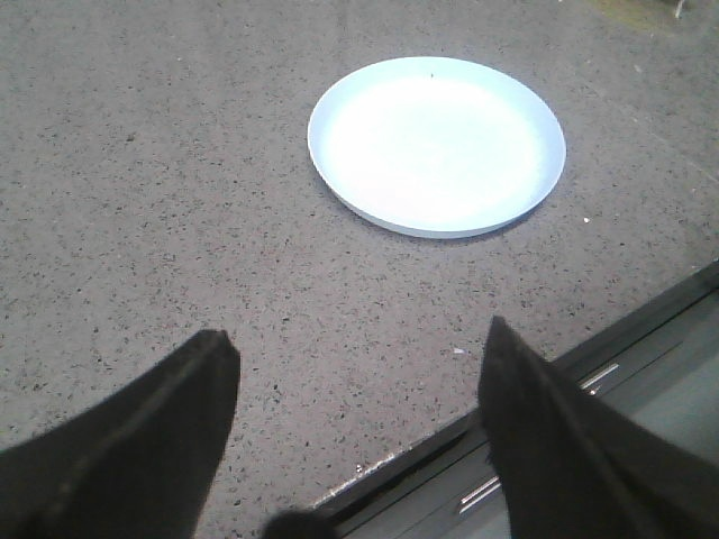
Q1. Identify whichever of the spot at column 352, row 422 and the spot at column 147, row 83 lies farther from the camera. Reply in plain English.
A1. It's the spot at column 147, row 83.

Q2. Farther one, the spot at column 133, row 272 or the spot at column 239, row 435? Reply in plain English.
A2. I think the spot at column 133, row 272.

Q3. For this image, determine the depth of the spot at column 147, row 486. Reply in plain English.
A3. Depth: 8 cm.

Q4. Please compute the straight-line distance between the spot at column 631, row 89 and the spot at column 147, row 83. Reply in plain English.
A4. Roughly 39 cm.

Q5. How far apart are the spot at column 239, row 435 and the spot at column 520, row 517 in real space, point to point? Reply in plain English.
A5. Just about 21 cm.

